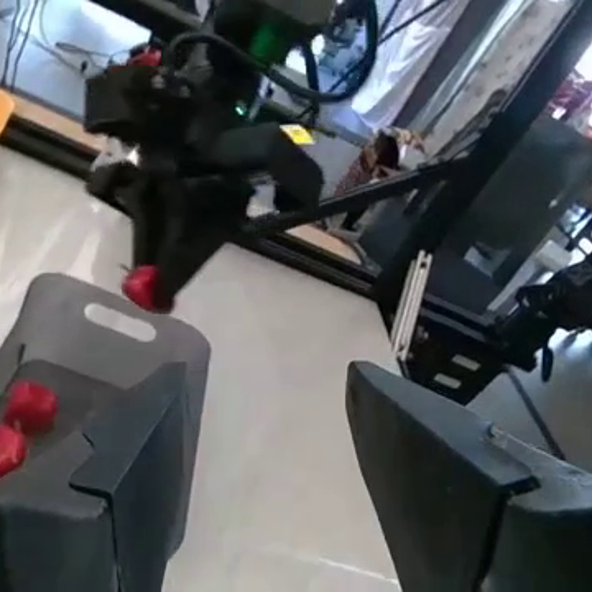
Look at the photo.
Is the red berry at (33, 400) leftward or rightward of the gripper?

Left.

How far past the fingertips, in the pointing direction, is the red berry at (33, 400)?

221 mm.

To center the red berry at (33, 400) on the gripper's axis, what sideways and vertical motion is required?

Left by 137 mm and down by 131 mm.

